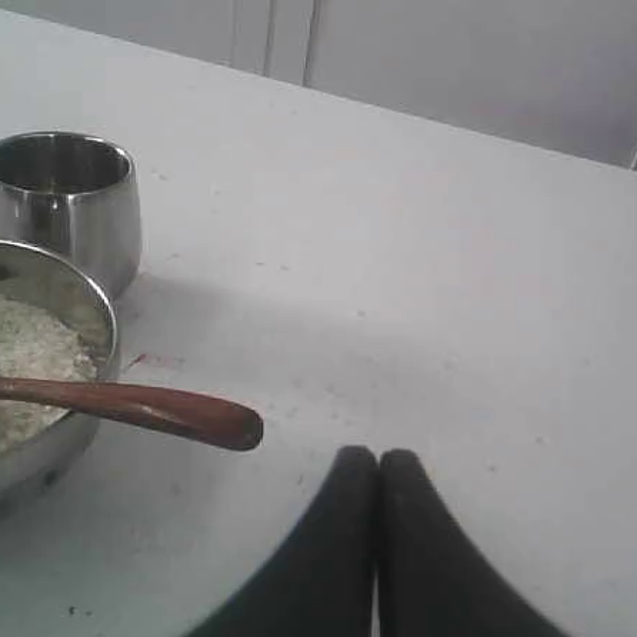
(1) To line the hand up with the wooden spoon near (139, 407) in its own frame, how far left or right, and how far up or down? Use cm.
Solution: It's 7.9 cm to the left and 4.3 cm down.
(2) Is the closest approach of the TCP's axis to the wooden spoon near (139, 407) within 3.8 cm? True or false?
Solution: false
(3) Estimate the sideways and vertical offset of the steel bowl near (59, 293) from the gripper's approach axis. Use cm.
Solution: The sideways and vertical offset from the gripper's axis to the steel bowl near (59, 293) is 13.7 cm to the left and 3.0 cm down.
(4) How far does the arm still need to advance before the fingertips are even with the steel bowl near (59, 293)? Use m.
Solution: About 0.195 m along the axis.
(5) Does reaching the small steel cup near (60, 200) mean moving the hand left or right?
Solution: I'd say left.
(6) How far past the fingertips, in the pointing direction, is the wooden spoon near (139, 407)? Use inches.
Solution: Something like 4.4 in.
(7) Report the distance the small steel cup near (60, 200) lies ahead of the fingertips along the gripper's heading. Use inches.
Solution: Something like 9.3 in.
